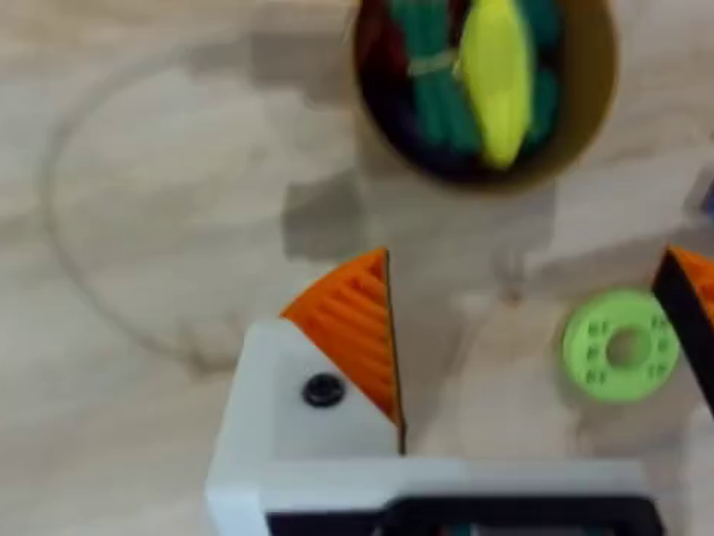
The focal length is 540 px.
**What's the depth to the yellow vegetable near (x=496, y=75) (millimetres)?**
281 mm

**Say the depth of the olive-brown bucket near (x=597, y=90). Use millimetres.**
294 mm

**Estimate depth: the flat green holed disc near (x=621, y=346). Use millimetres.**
395 mm

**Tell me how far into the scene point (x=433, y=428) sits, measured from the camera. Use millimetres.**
398 mm

